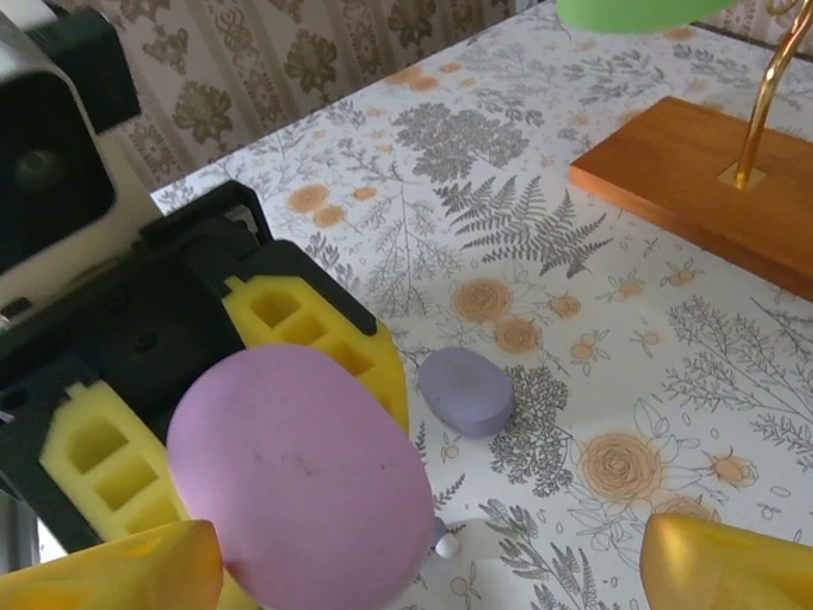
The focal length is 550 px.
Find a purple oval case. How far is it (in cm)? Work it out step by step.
Position in the image: (310, 483)
Edges: (215, 366), (390, 601)
Size in pixels = √((390 − 215)² + (601 − 366)²) = 293 px
Actual size ≈ 5.7 cm
Depth = focal length × actual size / size in pixels = 550 × 5.7 / 293 = 10.7 cm
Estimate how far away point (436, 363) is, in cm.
32.6
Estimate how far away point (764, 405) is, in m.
0.294
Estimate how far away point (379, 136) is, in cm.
54.8
